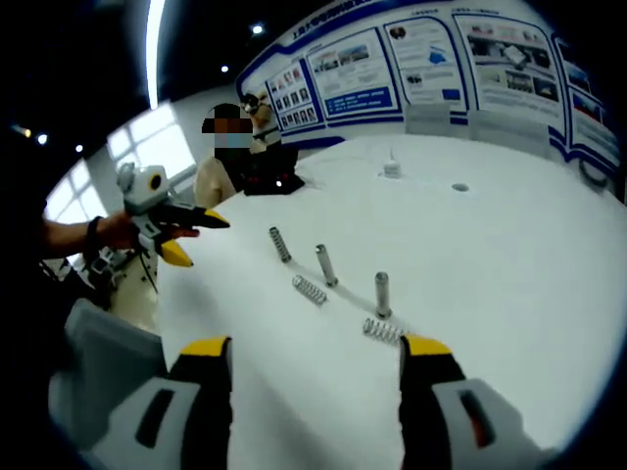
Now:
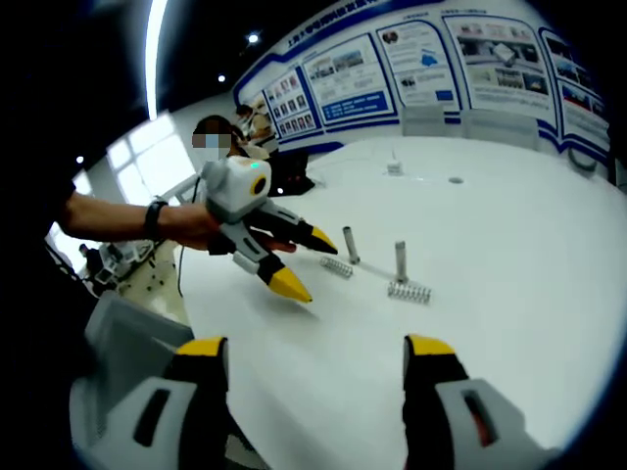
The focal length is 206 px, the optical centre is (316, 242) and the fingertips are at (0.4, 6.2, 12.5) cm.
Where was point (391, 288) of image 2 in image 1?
[369, 325]
